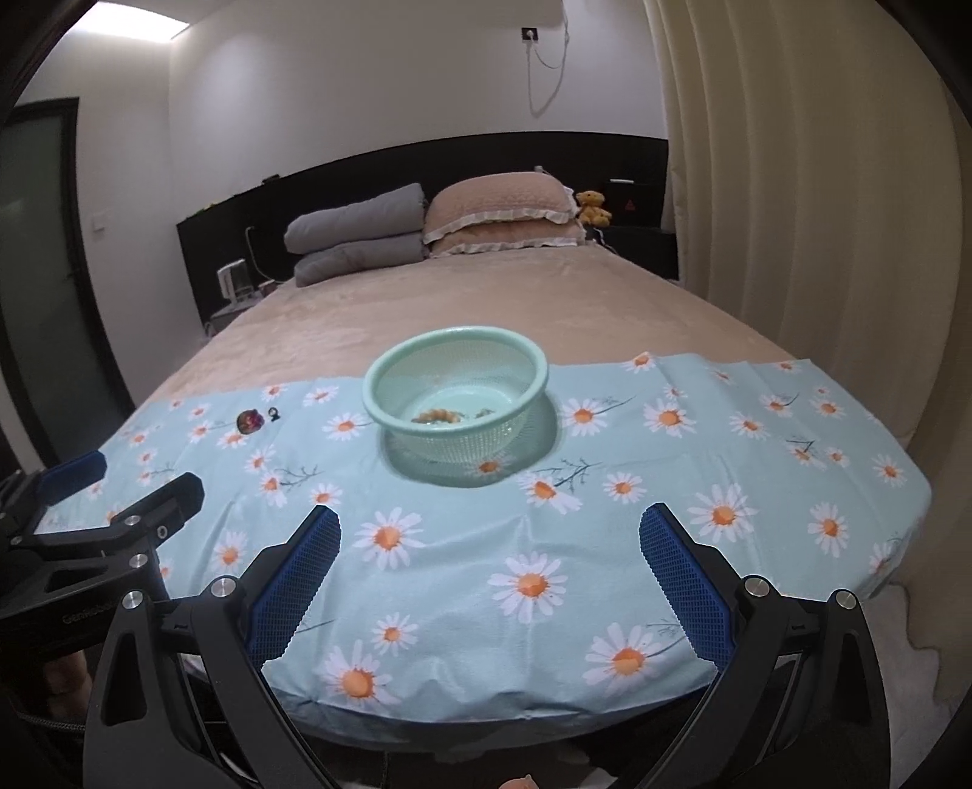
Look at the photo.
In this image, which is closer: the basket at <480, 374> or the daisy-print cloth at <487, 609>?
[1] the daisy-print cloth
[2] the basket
[1] the daisy-print cloth
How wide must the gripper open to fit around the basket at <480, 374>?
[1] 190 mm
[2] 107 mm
[1] 190 mm
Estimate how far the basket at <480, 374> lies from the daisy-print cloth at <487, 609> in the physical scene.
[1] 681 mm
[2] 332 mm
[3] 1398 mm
[2] 332 mm
